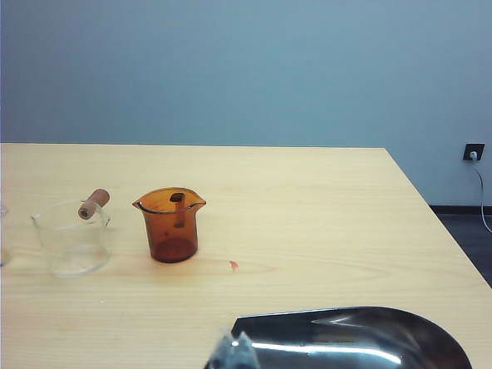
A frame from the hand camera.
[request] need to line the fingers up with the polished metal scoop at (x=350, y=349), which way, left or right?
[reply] The answer is right.
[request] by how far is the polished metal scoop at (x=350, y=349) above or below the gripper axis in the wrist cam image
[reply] Offset is 15.0 cm down.
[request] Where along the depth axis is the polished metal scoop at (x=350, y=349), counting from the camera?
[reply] 26.9 cm.
